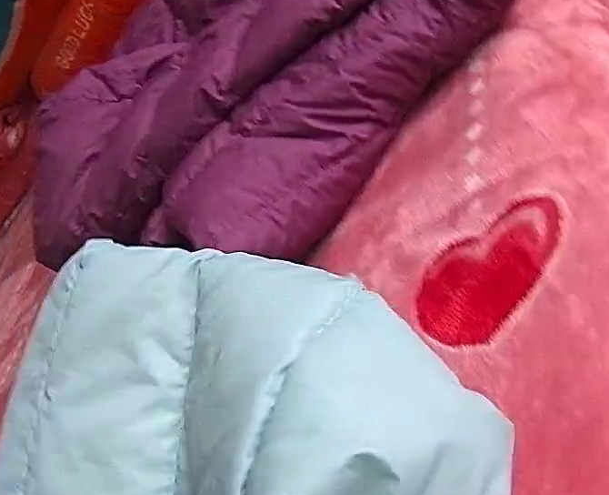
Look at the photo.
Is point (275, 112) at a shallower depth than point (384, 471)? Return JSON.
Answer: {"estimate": false}
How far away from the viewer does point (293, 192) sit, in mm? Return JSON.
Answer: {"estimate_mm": 269}
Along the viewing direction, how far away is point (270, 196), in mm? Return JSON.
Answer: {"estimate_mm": 267}
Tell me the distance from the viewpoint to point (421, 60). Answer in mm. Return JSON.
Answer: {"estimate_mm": 269}
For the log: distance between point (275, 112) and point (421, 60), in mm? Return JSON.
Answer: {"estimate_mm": 63}
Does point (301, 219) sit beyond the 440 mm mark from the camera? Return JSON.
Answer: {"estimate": false}
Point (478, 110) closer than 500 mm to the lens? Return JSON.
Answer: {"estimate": true}
